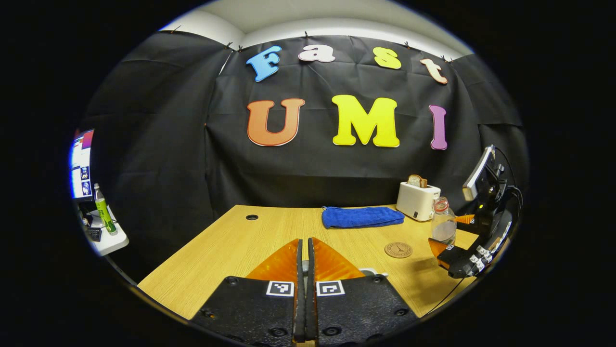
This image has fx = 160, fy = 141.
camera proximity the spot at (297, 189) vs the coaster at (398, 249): coaster at (398, 249)
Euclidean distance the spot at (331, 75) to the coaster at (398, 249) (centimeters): 94
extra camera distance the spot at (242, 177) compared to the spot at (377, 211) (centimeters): 15
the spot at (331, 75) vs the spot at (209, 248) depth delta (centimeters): 33
